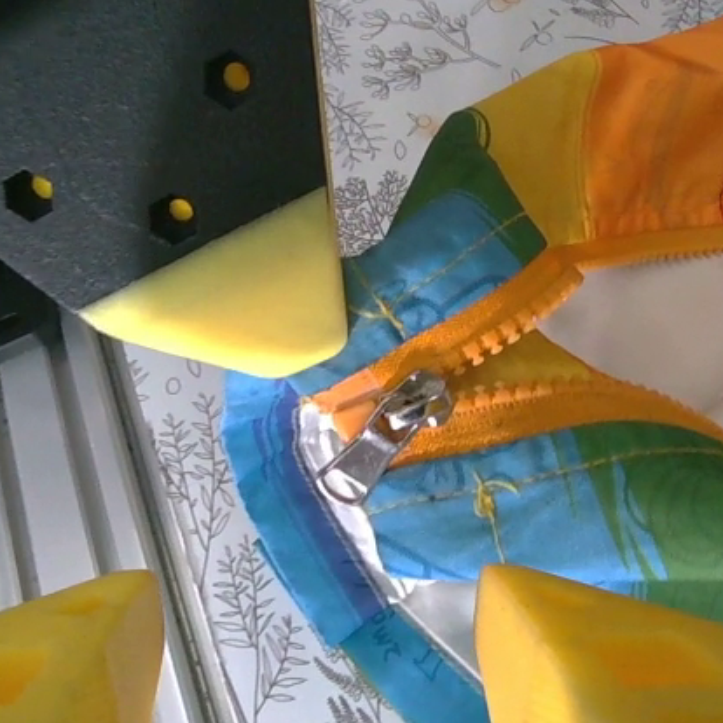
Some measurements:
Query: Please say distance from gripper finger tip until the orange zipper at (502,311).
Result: 5 centimetres
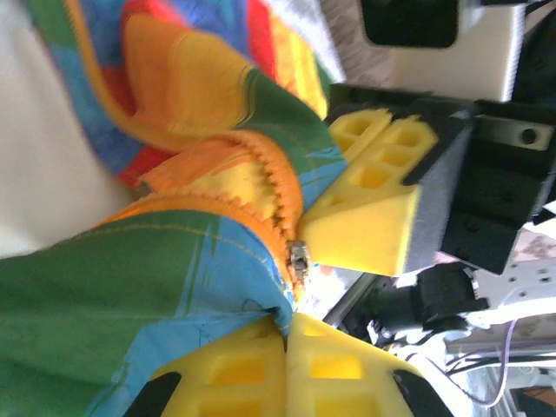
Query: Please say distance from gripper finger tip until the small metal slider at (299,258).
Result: 2 centimetres
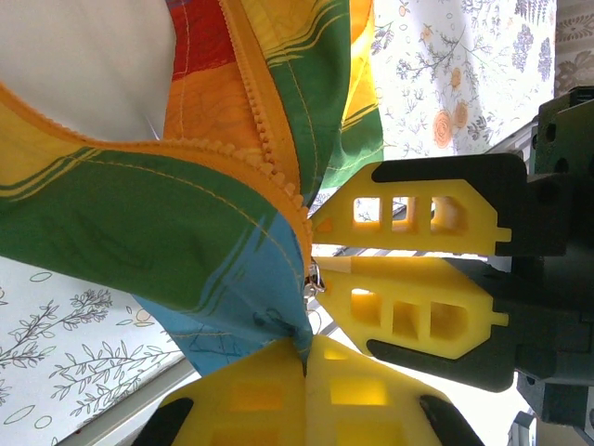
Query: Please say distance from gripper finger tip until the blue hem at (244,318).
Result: 2 centimetres
